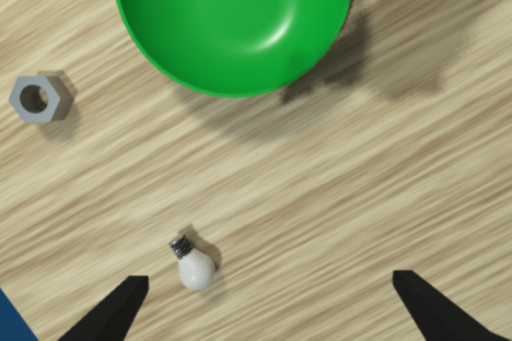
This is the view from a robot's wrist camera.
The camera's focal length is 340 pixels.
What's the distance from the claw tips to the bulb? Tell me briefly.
approx 203 millimeters
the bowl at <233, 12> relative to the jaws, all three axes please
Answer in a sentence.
Move the gripper 27 millimeters left, 135 millimeters up and 196 millimeters forward.
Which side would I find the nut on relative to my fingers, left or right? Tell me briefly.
My answer: left.
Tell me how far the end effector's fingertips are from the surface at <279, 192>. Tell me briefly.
Around 202 millimeters to the surface at <279, 192>.
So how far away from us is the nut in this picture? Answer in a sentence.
It's 294 millimeters away.
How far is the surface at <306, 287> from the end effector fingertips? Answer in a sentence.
It's 237 millimeters.
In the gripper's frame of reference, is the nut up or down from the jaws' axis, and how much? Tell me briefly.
59 millimeters up.
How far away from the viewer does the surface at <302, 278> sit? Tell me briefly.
About 327 millimeters.
